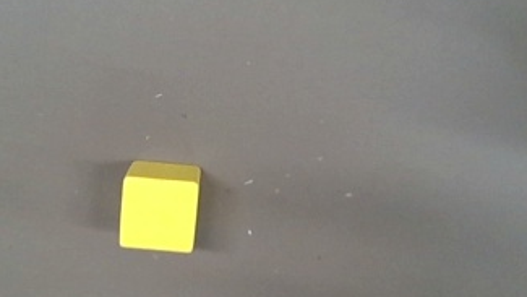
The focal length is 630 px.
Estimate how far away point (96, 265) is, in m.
0.474
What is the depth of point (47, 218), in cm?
46.6
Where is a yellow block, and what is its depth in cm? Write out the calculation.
Pixel: (159, 192)
Edge pixels: (155, 248), (163, 163)
Span in pixels = sqrt((163 - 155)^2 + (248 - 163)^2) = 85 px
True span ≈ 6.0 cm
Distance = focal length * true span / span in pixels = 630 * 6.0 / 85 = 44.5 cm
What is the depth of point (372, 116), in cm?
44.4
